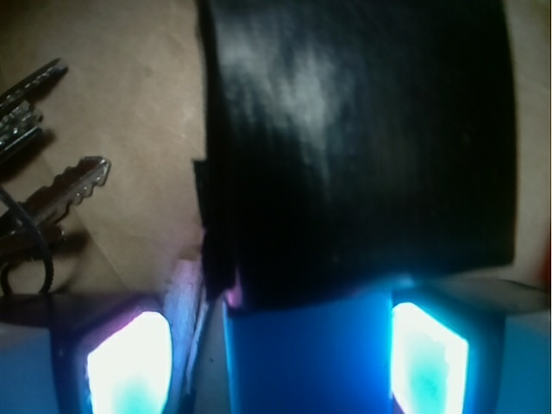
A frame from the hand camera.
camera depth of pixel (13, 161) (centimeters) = 5.6
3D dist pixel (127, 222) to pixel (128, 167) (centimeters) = 1.1
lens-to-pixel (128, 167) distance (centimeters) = 5.6
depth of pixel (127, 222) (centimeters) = 5.6
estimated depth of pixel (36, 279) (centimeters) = 5.6
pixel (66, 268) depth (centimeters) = 5.6
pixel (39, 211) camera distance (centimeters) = 5.3
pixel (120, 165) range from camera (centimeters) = 5.6
